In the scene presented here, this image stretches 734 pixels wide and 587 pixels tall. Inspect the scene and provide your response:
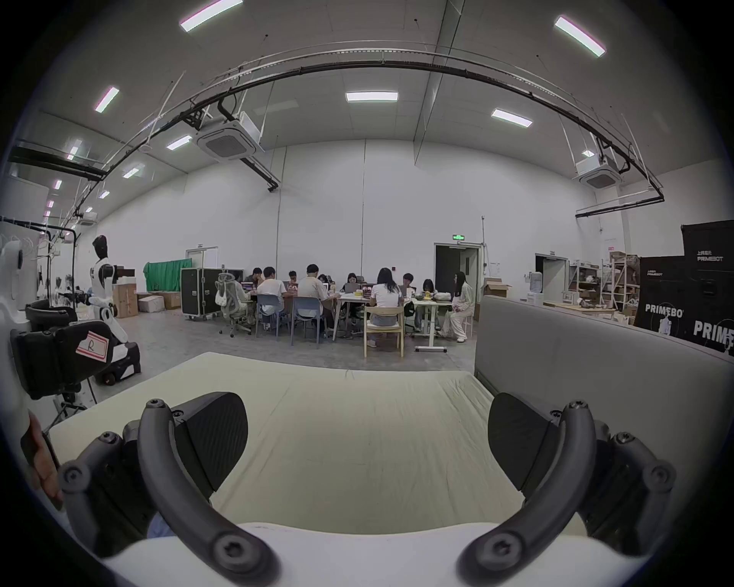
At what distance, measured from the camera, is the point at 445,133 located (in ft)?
16.426

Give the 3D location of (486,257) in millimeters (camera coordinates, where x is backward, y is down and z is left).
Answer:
(-5850, -1099, -3599)

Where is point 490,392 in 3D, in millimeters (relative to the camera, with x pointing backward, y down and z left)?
(-993, 541, -677)

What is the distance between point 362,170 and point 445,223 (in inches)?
113.77

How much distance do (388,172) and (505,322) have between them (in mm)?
6120

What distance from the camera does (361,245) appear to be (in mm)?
5960

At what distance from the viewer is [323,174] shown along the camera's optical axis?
5.851 metres

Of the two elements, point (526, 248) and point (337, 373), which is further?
point (526, 248)

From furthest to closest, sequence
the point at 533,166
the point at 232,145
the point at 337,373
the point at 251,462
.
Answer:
1. the point at 533,166
2. the point at 232,145
3. the point at 337,373
4. the point at 251,462

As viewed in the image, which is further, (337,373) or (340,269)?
(340,269)

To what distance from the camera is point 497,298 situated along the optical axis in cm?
106.1

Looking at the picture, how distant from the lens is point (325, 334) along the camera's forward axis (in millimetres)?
3786

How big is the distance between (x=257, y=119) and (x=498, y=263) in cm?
807.5

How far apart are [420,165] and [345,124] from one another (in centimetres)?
252.6

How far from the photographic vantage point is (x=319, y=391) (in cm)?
106.4

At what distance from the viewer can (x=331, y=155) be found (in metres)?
5.797

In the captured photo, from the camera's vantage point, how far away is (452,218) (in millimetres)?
5810

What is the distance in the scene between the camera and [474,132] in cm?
467.3

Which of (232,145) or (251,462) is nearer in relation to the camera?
(251,462)

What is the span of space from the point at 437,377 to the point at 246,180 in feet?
25.566

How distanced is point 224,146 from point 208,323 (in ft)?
12.335

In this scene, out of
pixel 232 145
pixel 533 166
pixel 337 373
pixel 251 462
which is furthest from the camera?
pixel 533 166

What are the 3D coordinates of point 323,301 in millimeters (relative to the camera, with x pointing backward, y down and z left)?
(-3507, 120, 699)
